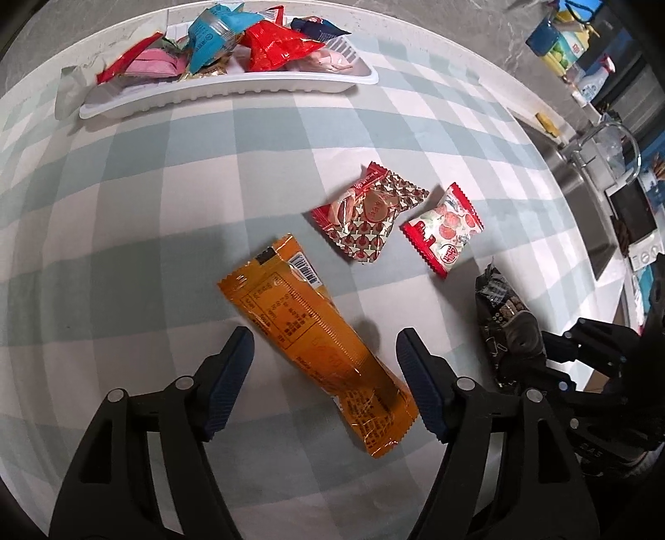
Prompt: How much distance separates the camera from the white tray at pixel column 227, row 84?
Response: 15.8 cm

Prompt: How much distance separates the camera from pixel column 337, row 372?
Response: 11.2 cm

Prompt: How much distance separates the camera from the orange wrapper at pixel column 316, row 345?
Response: 11.2 cm

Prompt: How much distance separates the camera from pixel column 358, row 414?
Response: 10.9 cm

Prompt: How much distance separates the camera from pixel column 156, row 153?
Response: 14.1 cm

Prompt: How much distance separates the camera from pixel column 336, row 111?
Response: 19.5 cm

